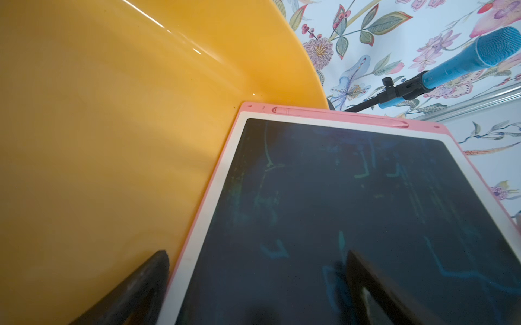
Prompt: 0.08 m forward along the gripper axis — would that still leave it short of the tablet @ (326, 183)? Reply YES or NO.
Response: NO

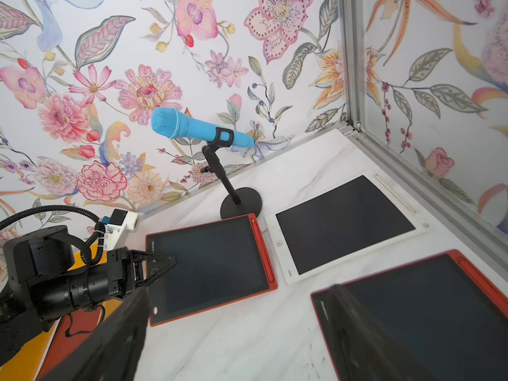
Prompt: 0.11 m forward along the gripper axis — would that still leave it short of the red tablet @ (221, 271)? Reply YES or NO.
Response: YES

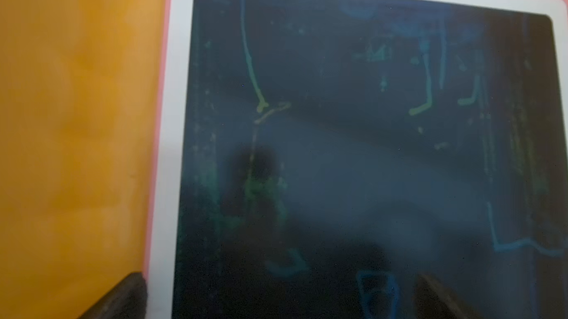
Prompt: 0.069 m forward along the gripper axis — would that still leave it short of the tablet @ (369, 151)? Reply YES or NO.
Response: NO

